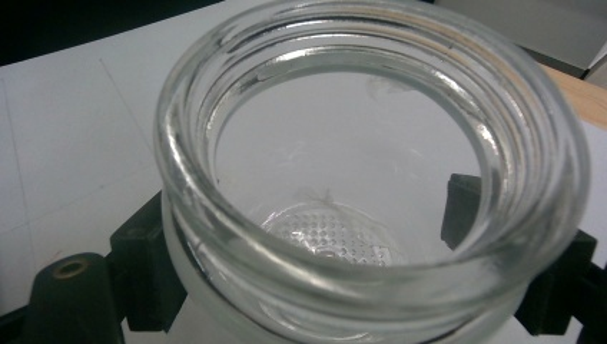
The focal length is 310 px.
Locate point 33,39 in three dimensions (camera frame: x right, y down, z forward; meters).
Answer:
(-0.318, -0.156, 0.365)

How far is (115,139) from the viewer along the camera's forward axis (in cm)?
26.4

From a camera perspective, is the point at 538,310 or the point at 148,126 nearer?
the point at 538,310

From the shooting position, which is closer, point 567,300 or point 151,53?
point 567,300

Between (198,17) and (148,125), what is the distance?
0.203 metres

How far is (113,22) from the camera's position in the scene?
1.316 feet

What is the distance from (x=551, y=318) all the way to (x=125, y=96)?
1.127 feet

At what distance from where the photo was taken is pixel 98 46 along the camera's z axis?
0.363 meters

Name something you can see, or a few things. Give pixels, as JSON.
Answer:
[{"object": "glass jar", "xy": [372, 178]}]

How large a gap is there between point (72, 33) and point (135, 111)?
0.643 feet

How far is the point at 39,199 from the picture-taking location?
8.88 inches

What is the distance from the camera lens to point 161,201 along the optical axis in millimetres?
76

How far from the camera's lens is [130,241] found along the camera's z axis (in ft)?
0.210

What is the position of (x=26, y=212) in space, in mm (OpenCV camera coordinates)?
(-196, 29, 219)

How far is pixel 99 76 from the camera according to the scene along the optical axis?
0.324 m

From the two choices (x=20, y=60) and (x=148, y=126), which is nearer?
(x=148, y=126)

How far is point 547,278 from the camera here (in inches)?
2.70

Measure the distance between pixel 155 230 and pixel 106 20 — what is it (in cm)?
45.1
